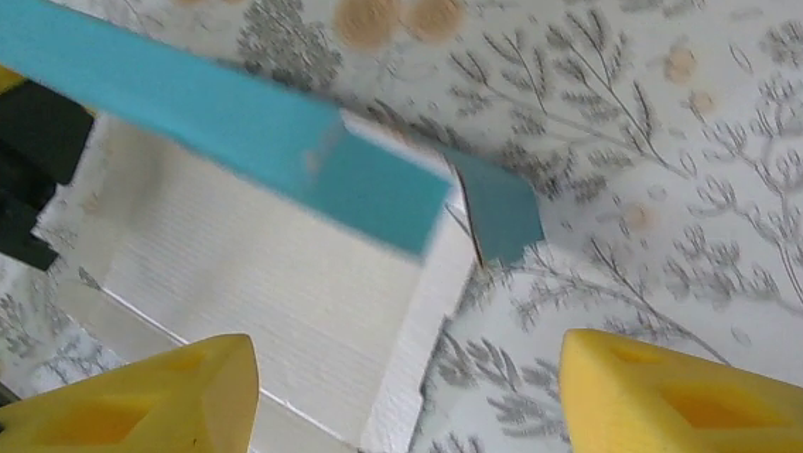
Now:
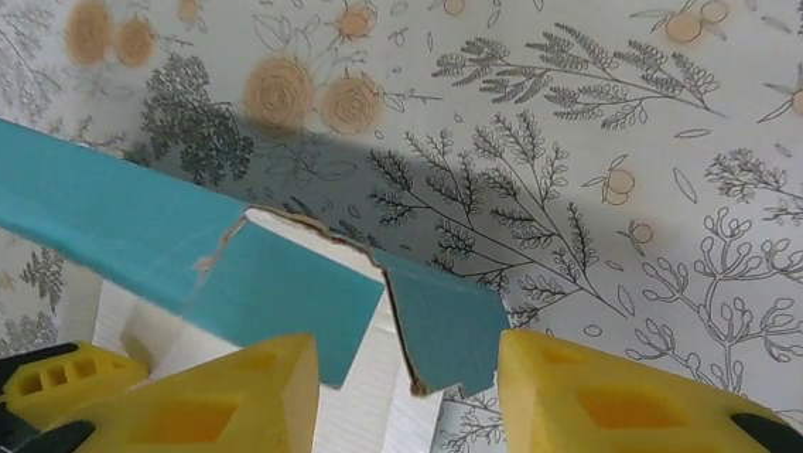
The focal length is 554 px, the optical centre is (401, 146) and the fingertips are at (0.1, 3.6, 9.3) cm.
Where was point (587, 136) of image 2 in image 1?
[650, 24]
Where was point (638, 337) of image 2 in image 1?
[700, 196]
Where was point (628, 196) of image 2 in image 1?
[689, 71]
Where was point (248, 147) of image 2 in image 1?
[336, 60]
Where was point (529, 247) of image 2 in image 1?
[596, 122]
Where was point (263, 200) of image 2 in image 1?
[349, 104]
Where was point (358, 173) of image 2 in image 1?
[438, 73]
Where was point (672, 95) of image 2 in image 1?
out of view
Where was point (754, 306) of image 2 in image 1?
out of view
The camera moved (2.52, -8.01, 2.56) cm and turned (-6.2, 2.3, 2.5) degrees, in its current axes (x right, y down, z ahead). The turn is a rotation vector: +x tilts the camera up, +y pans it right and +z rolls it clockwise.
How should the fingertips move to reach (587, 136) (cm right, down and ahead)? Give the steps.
Same point in image 1: (650, 24)
Lens distortion: small
Corrected for the turn = (650, 24) rotated by (6.2, -2.3, -2.5) degrees = (624, -49)
Parallax in y = -49 - 136 = -185 px
Pixels from centre = -49 - 146 = -195 px
Depth = (focal length · move down - pixels from centre · move ahead) / parallax = (554 · (-8.01) - (-195) · 2.56) / (-185) = (-4437.54 - (-499.2)) / (-185) = -3938.34 / (-185) = 21.3 cm
Right of the camera = (x - centre x) · depth / focal length = (587 - 401) · 21.3 / 554 = 7.2 cm
Down from the camera = (y - centre y) · depth / focal length = (136 - 146) · 21.3 / 554 = -0.4 cm
From the fingertips = (right, down, depth) - fingertips = (7.2, -0.4, 21.3) - (0.1, 3.6, 9.3) = (7.1, -4.0, 12.0) cm
Between the fingers? no
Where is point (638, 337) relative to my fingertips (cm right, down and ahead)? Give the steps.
Same point in image 1: (700, 196)
Lens distortion: small
Corrected for the turn = (700, 196) rotated by (6.2, -2.3, -2.5) degrees = (672, 123)
Parallax in y = 123 - 337 = -214 px
Pixels from centre = 123 - 146 = -23 px
Depth = (focal length · move down - pixels from centre · move ahead) / parallax = (554 · (-8.01) - (-23) · 2.56) / (-214) = (-4437.54 - (-58.88)) / (-214) = -4378.66 / (-214) = 20.5 cm
Right of the camera = (x - centre x) · depth / focal length = (638 - 401) · 20.5 / 554 = 8.8 cm
Down from the camera = (y - centre y) · depth / focal length = (337 - 146) · 20.5 / 554 = 7.1 cm
From the fingertips = (right, down, depth) - fingertips = (8.8, 7.1, 20.5) - (0.1, 3.6, 9.3) = (8.7, 3.5, 11.2) cm
Between the fingers? no
